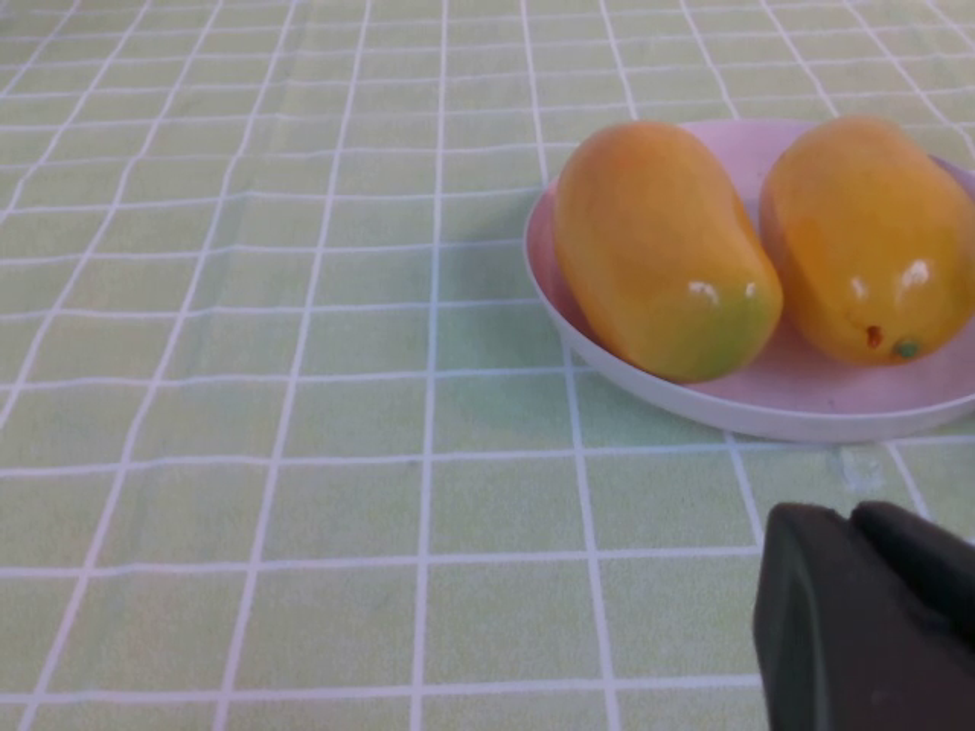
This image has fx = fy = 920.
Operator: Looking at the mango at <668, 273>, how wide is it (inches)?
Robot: around 2.4 inches
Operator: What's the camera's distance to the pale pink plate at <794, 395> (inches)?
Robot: around 11.9 inches
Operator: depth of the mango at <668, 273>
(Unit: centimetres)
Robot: around 27.2 centimetres
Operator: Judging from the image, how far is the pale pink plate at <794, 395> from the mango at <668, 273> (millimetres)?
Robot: around 67 millimetres
